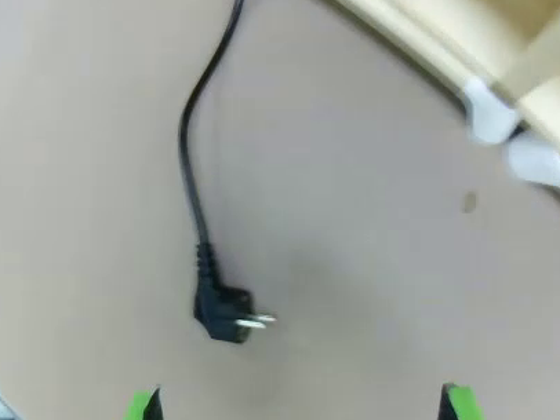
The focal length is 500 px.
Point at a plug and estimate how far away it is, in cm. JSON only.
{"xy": [222, 307], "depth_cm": 32.4}
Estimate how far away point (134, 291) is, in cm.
35.1
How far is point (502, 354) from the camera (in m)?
0.340
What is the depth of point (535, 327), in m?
0.338
